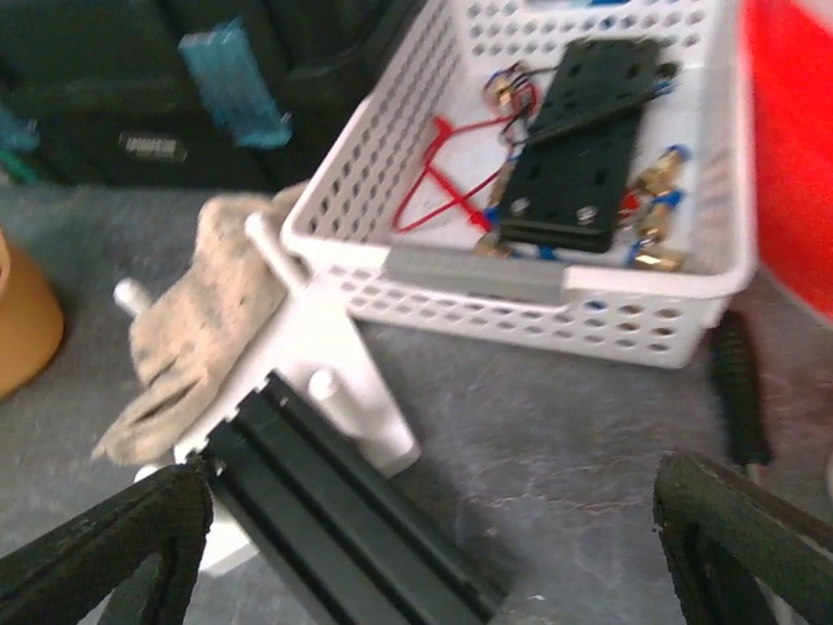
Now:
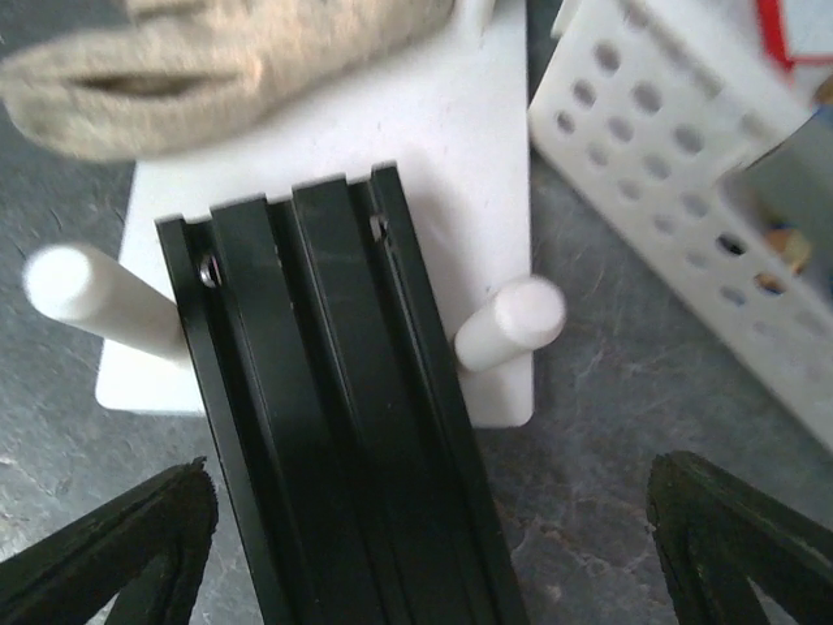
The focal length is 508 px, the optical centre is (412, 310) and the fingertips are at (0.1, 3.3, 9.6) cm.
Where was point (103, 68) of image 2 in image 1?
[141, 411]
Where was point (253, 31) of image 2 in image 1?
[197, 358]
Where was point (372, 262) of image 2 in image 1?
[285, 416]
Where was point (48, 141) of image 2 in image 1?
[130, 460]
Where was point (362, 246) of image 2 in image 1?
[276, 412]
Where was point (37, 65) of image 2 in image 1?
[115, 427]
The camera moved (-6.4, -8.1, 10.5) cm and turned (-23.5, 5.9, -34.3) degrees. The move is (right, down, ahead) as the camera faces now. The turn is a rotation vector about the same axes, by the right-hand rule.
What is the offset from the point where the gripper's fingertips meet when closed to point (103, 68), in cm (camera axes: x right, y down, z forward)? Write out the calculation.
In image 1: (141, 411)
Lens distortion: too large to triangulate
Depth by eye ≈ 12.9 cm
Right of the camera ≈ -8.0 cm
Down from the camera ≈ -6.2 cm
From the fingertips = (right, down, depth) - fingertips = (-8.0, -6.2, 12.9) - (0.1, 3.3, 9.6) = (-8.1, -9.5, 3.3) cm
If I closed now, would that point be between the fingertips? no
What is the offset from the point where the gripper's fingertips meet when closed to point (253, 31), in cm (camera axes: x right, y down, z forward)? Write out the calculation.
In image 1: (197, 358)
Lens distortion: small
Corrected for the turn = (197, 358) rotated by (23.5, -5.9, 34.3) degrees = (188, -19)
Disparity in x = 188 - 253 = -65 px
Pixels from centre = 188 - 412 = -224 px
Depth = (focal length · move right - pixels from centre · move ahead) / disparity = (508 · (-6.4) - (-224) · 10.5) / (-65) = (-3251.2 - (-2352)) / (-65) = -899.2 / (-65) = 13.8 cm
Right of the camera = (x - centre x) · depth / focal length = (253 - 412) · 13.8 / 508 = -4.3 cm
Down from the camera = (y - centre y) · depth / focal length = (31 - 310) · 13.8 / 508 = -7.6 cm
From the fingertips = (right, down, depth) - fingertips = (-4.3, -7.6, 13.8) - (0.1, 3.3, 9.6) = (-4.4, -10.9, 4.2) cm
If I closed now, would that point be between the fingertips? no
